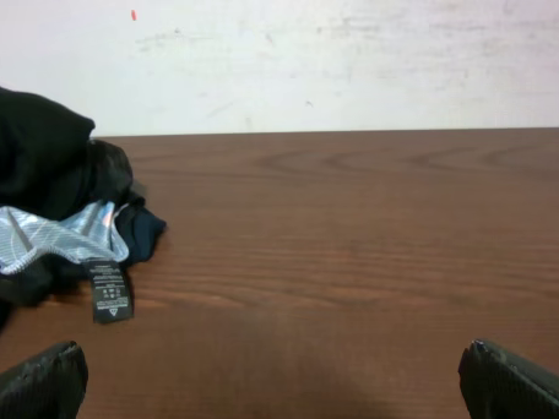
Sweeping sideways from the photo's centre, which direction gets you to the edge without ever passing the fabric at (22, 237), left or right? Answer in JSON.
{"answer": "right"}
For the slowest grab of the fabric at (22, 237), should the gripper parked at the left or right edge of the picture be used? Answer in JSON.
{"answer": "right"}
